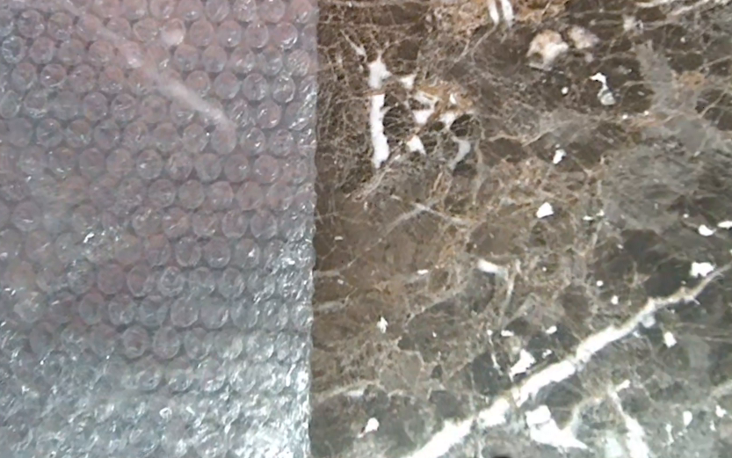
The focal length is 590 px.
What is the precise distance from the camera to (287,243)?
0.210 meters

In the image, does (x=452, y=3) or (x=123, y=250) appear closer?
(x=123, y=250)

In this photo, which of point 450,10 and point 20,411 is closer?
point 20,411

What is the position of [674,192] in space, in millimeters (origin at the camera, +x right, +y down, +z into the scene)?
(114, -14, 230)

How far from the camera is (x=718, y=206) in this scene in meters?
0.232

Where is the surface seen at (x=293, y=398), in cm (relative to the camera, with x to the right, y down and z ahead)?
(-2.6, 5.2, 20.6)

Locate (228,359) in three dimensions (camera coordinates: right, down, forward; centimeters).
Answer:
(-4.8, 4.0, 20.6)

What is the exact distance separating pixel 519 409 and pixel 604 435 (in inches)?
1.18

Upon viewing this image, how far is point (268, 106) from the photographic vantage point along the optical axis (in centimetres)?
21.5

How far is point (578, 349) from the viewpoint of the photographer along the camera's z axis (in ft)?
0.725

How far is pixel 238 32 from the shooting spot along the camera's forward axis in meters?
0.216

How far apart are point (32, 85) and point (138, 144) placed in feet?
0.147

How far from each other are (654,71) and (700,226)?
5.7cm

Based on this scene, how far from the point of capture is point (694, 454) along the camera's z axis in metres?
0.222

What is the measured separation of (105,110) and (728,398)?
242 millimetres

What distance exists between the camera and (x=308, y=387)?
208mm

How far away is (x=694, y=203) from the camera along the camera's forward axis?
23.1cm

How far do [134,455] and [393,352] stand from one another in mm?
92

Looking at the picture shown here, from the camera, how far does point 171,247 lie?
8.14 inches

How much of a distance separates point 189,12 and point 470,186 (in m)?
0.123
